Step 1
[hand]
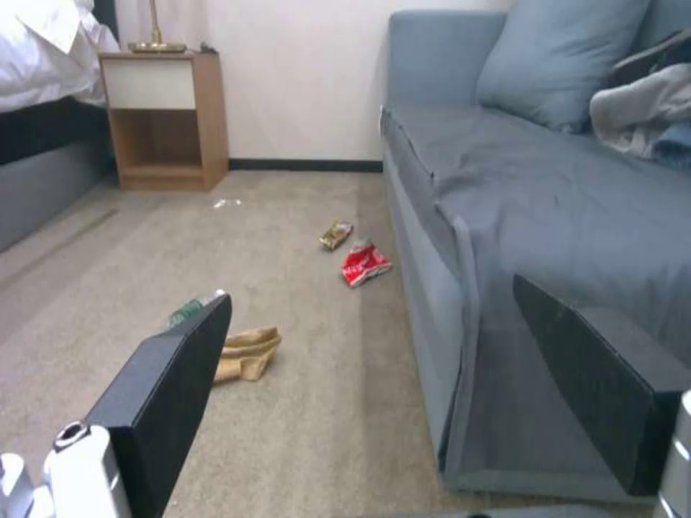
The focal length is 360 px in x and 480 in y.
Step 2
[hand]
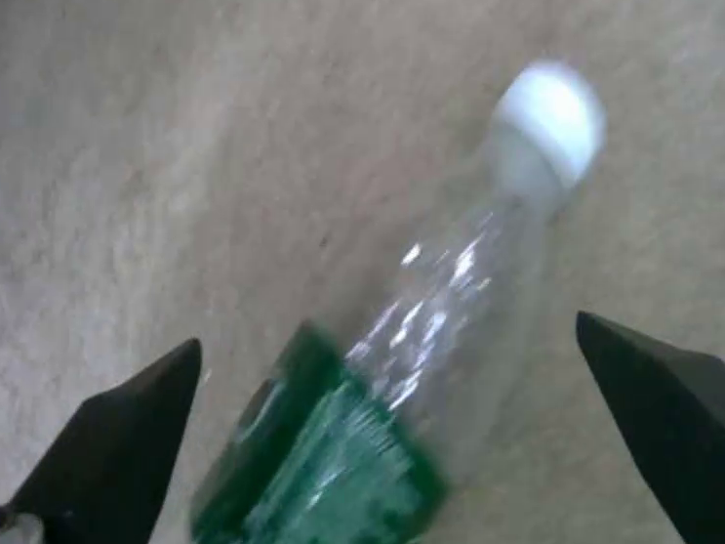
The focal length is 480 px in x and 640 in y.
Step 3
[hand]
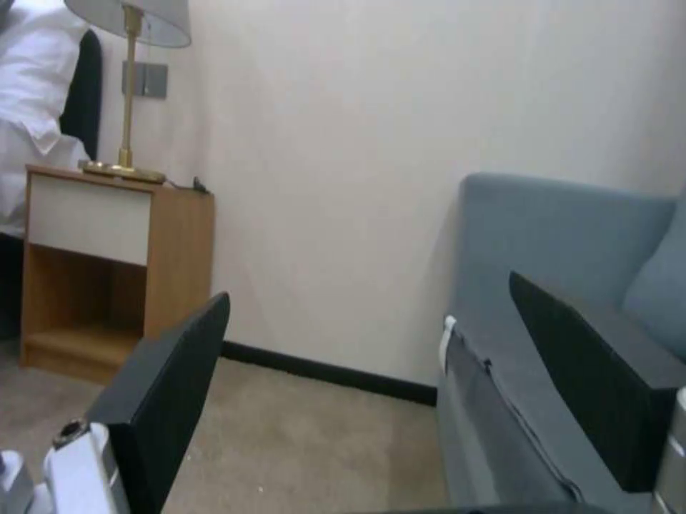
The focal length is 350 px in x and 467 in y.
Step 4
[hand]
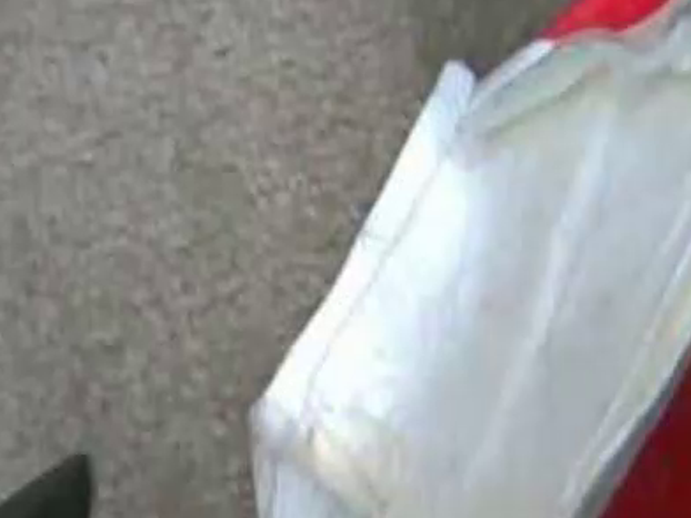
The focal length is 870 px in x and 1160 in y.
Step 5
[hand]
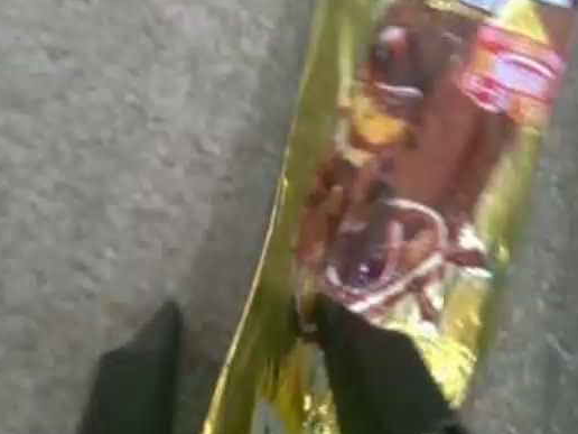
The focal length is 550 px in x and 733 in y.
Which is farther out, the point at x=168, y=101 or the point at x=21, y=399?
the point at x=168, y=101
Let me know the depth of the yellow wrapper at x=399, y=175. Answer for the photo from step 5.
133 mm
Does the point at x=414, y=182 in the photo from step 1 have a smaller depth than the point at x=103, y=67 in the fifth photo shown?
no
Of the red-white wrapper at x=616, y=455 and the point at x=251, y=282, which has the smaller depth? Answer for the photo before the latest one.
the red-white wrapper at x=616, y=455
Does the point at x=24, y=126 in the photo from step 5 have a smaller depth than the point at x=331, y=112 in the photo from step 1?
yes
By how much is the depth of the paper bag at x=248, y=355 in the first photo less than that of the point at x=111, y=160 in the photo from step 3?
592 mm
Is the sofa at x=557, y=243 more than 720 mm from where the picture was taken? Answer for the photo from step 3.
yes
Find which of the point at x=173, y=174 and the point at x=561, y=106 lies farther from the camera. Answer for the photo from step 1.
the point at x=173, y=174
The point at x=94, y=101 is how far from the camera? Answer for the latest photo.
128 mm
